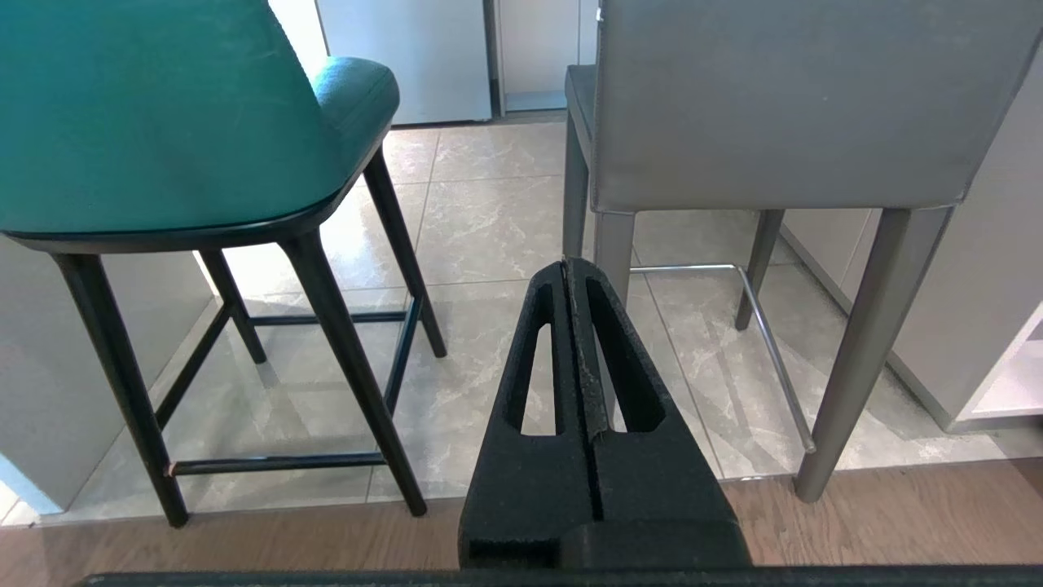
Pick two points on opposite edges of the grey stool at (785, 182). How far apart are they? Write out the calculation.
Physical size ≈ 58.1 cm
Edges: (567, 74), (935, 256)
Size in pixels = √((935 - 567)² + (256 - 74)²) = 411 px
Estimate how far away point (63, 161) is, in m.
0.468
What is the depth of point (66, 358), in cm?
94.5
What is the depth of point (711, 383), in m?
1.106
